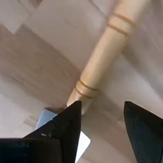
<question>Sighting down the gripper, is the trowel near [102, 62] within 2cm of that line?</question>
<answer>no</answer>
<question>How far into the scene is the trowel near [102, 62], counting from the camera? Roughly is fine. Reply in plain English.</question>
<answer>Somewhere near 11cm.</answer>
